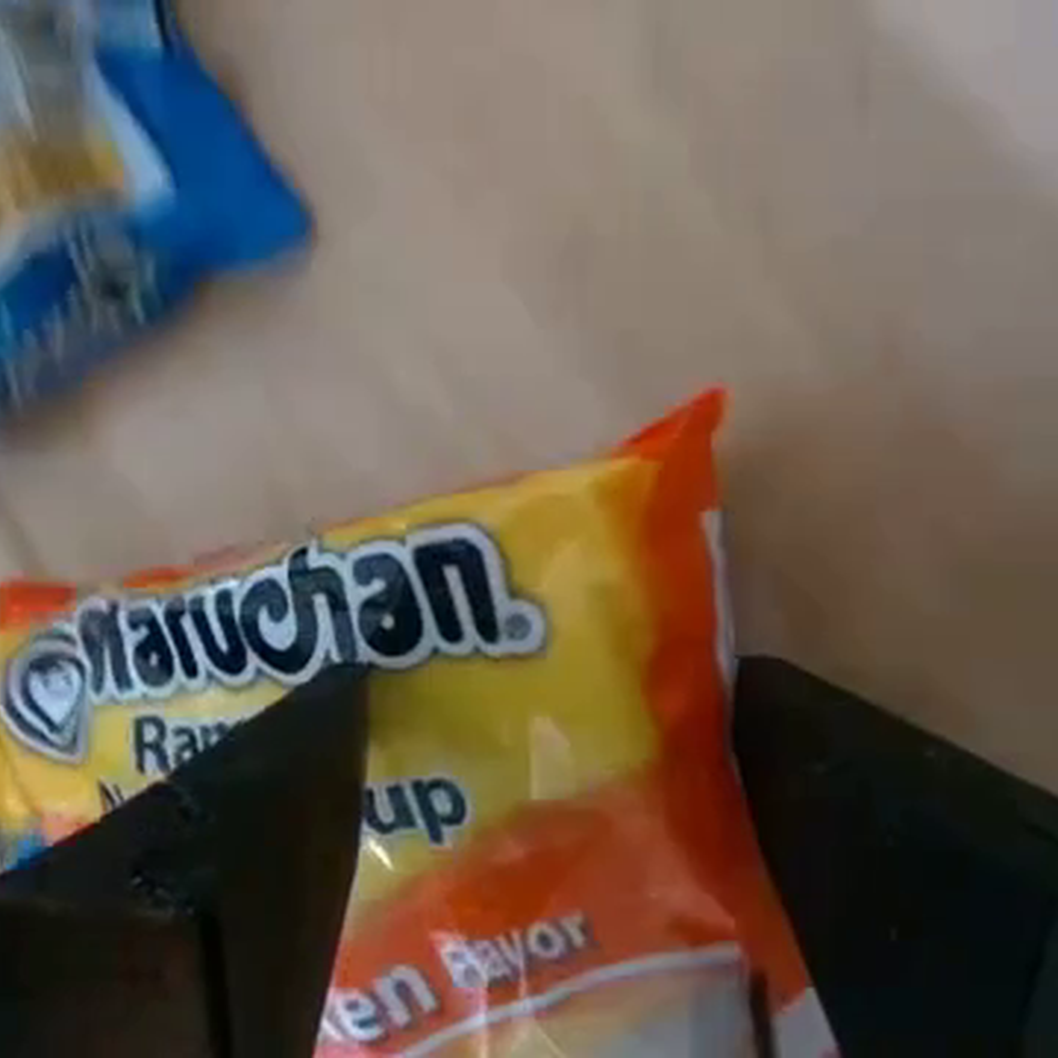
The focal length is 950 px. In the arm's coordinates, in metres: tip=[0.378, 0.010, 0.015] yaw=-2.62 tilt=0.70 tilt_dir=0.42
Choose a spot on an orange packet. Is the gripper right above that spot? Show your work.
Orange packet: at (454, 780)
Spot straight below the gripper: (547, 696)
Gap right in the image ≈ -0.007 m
Gap up in the image ≈ -0.010 m
Image right, in the arm's axes = (cos(yaw), sin(yaw)) = (cos(-2.62), sin(-2.62)) = (-0.867, -0.498)
Image up, in the arm's axes = (-sin(yaw), cos(yaw)) = (0.498, -0.867)
Move = gap right × image right + gap up × image up = -0.007 × (-0.867, -0.498) + (-0.010) × (0.498, -0.867) = (0.001, 0.012) m
New position = tip + move = (0.378, 0.010) + (0.001, 0.012) = (0.379, 0.022) m
Distance to move = √(0.001² + 0.012²) = 0.012 m
Lined up (within 0.02 m)? 0.012 < 0.02, so yes
